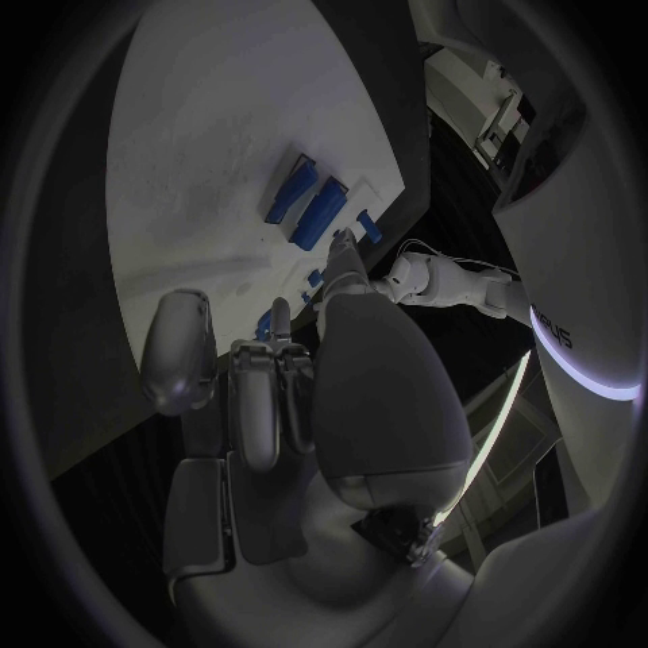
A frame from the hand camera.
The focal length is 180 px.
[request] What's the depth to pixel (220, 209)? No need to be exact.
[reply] 12 cm.
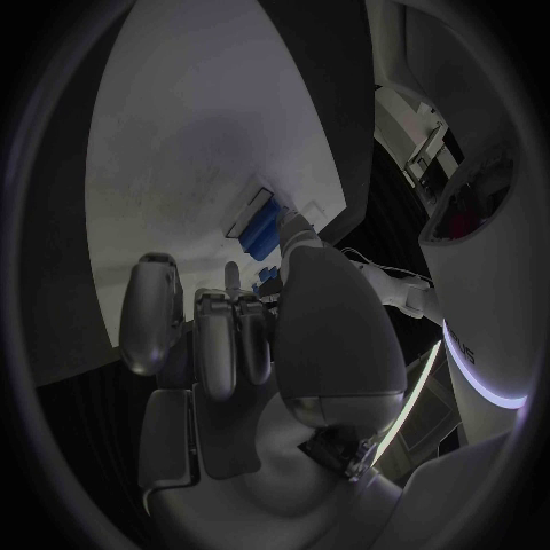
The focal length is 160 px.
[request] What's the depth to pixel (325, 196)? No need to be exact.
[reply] 23 cm.
